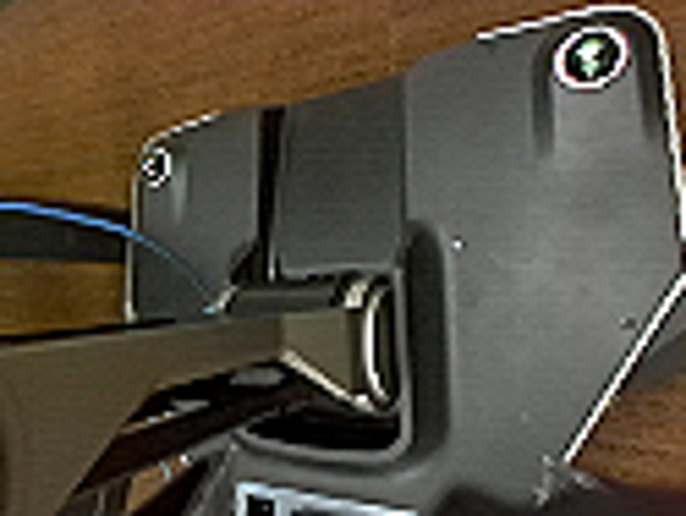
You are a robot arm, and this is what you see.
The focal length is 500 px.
Depth-wise, pixel (x=189, y=183) exceeds pixel (x=260, y=321) by 33.7 centimeters.
Depth-wise, pixel (x=491, y=332) exceeds pixel (x=321, y=365) by 7.2 centimeters.
Pixel (x=255, y=370) has a depth from the camera of 37.6 centimeters.
From where the picture was taken, pixel (x=535, y=436) is about 42.3 centimeters away.
As the crow flies, pixel (x=491, y=332) to pixel (x=255, y=370) is 21.4 centimeters.
The segment joining pixel (x=535, y=436) and pixel (x=321, y=365) has a length of 19.6 centimeters.
The camera depth at pixel (x=403, y=183) is 54.5 centimeters.
The Euclidean distance from pixel (x=403, y=183) to pixel (x=189, y=183) measures 29.9 centimeters.
